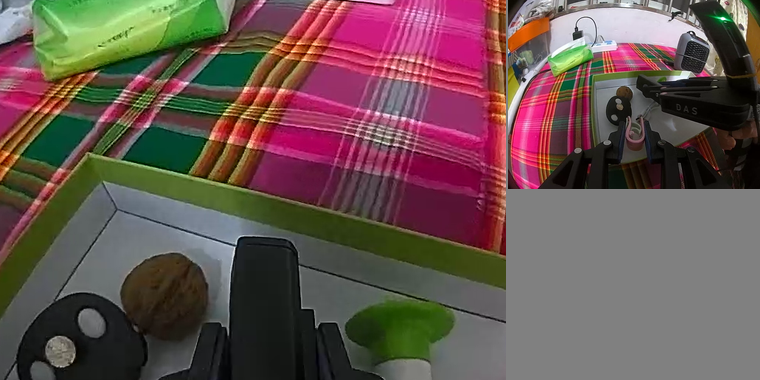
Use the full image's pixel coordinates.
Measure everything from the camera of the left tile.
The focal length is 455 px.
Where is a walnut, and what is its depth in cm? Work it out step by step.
Pixel: (165, 294)
Edge pixels: (147, 258), (187, 337)
Span in pixels = sqrt((187 - 147)^2 + (337 - 258)^2) = 89 px
True span ≈ 3.0 cm
Distance = focal length * true span / span in pixels = 455 * 3.0 / 89 = 15.3 cm
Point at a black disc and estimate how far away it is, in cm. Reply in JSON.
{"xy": [80, 352], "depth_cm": 13.2}
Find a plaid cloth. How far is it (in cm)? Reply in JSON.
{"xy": [379, 97], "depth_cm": 22.0}
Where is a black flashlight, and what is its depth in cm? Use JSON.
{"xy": [265, 318], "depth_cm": 11.1}
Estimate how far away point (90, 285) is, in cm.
17.2
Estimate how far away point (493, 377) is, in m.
0.129
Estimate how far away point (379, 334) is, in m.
0.125
